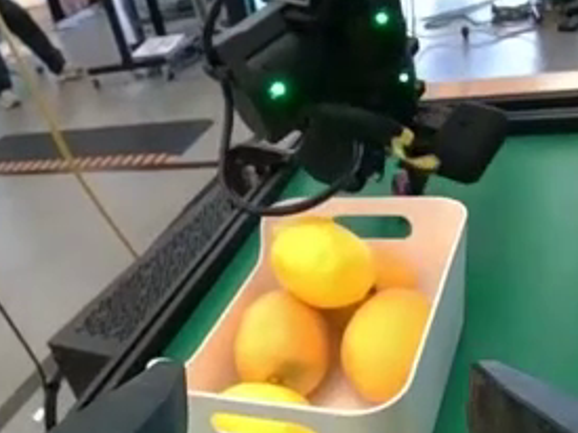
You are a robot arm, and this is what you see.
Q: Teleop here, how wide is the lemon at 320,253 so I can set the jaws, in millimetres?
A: About 65 millimetres.
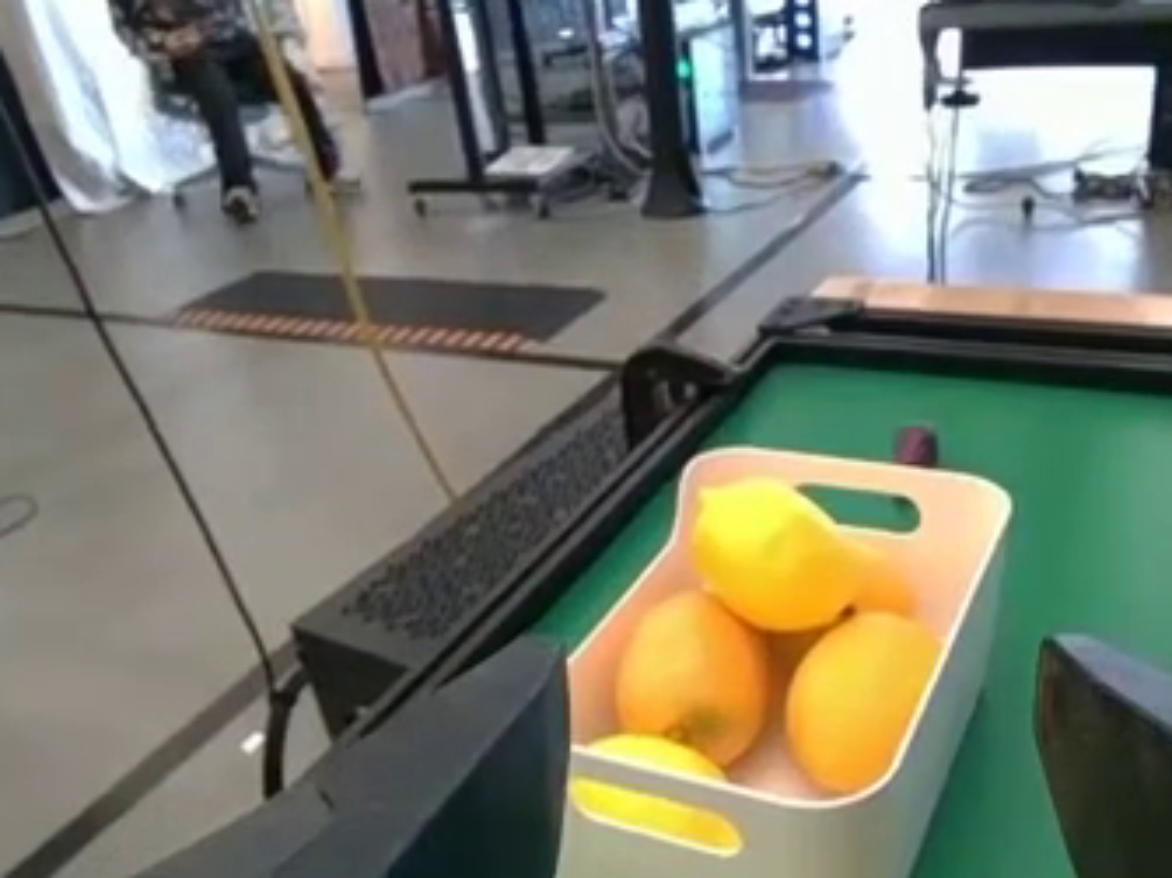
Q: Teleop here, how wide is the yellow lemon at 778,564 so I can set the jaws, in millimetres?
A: About 67 millimetres.
